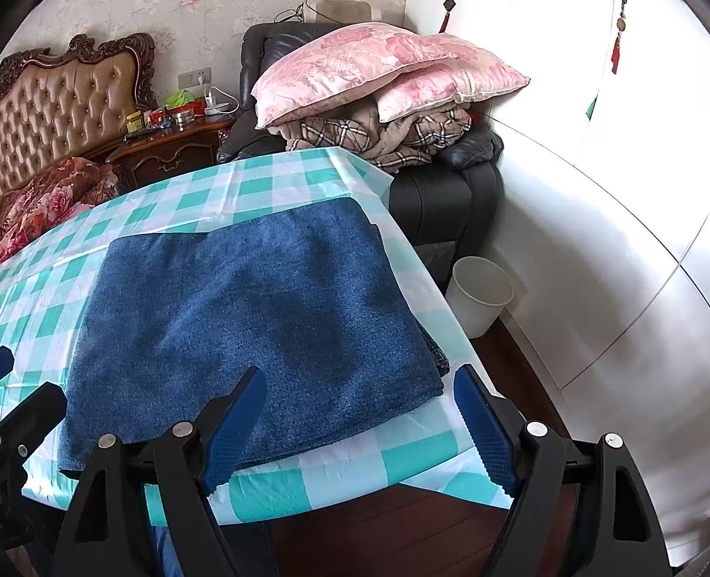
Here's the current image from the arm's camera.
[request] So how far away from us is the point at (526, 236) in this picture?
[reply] 84.4 centimetres
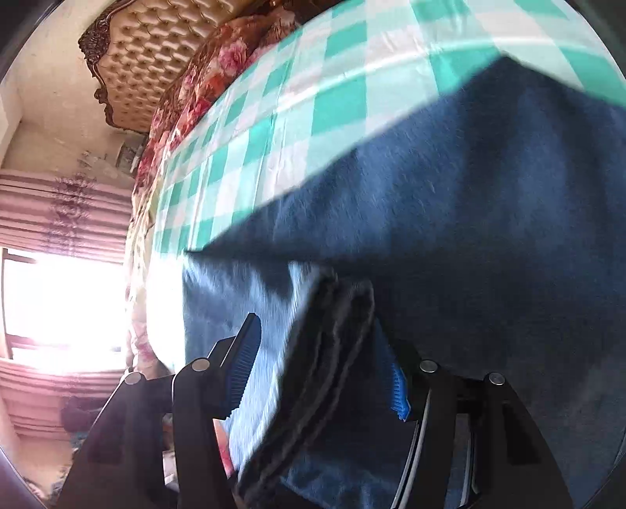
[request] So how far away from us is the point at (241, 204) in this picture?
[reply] 24.9 centimetres
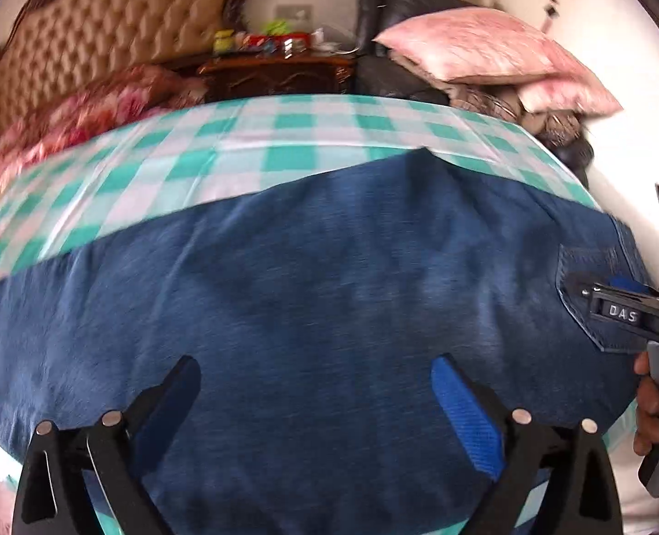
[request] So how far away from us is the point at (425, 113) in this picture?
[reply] 41.8 centimetres
